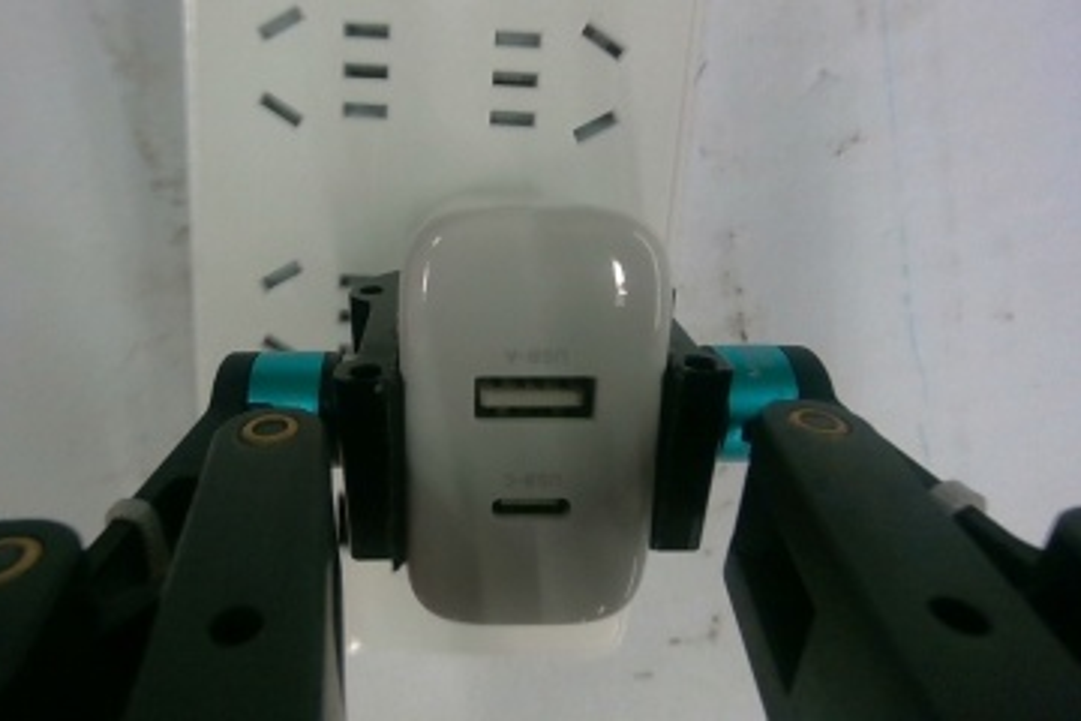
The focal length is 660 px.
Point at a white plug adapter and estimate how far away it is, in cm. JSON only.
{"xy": [535, 283], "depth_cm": 8.3}
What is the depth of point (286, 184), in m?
0.11
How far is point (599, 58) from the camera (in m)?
0.11
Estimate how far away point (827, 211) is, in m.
0.14
